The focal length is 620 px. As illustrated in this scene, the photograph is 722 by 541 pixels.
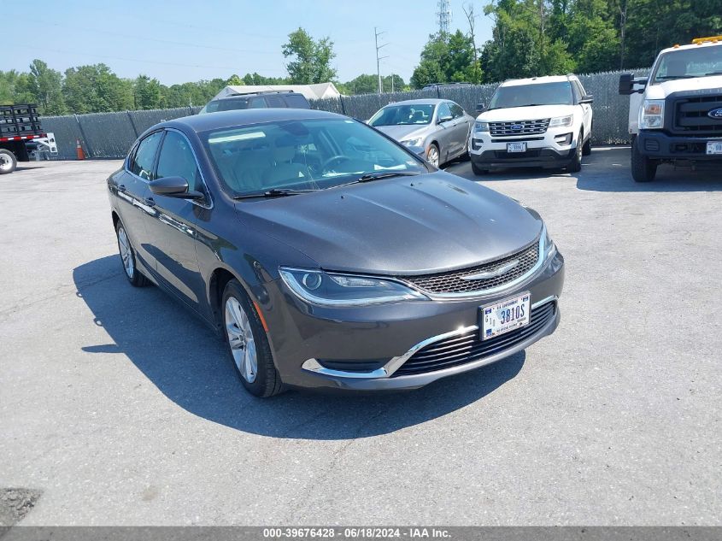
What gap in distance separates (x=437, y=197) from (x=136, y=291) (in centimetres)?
373

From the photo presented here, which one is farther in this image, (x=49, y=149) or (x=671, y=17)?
(x=671, y=17)

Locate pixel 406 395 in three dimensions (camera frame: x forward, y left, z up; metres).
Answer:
(3.76, -0.27, -0.75)

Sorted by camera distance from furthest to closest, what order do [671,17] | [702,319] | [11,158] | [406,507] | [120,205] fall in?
[671,17]
[11,158]
[120,205]
[702,319]
[406,507]

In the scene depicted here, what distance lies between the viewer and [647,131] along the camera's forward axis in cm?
927

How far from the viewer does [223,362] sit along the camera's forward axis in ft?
14.6

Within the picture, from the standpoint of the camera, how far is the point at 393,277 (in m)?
3.15

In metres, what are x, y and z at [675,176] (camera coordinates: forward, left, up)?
(10.37, -5.23, 1.56)

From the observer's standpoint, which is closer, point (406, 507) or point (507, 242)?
point (406, 507)

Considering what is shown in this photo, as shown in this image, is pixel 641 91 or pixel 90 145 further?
pixel 90 145

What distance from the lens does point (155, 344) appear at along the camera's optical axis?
4.89 metres

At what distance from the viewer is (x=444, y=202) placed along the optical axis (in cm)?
390

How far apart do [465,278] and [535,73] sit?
55316 mm

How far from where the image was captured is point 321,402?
3750 mm

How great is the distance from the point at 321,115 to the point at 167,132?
1.29 metres

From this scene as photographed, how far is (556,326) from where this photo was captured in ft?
12.4

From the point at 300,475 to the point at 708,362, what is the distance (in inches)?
102

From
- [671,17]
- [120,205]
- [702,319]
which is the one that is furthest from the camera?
[671,17]

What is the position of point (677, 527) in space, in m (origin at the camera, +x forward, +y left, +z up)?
(2.48, -1.26, -1.02)

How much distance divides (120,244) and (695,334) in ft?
18.4

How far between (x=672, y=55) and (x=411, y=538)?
10293 mm

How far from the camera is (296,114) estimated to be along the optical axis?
5012 millimetres

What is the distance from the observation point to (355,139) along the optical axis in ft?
15.8
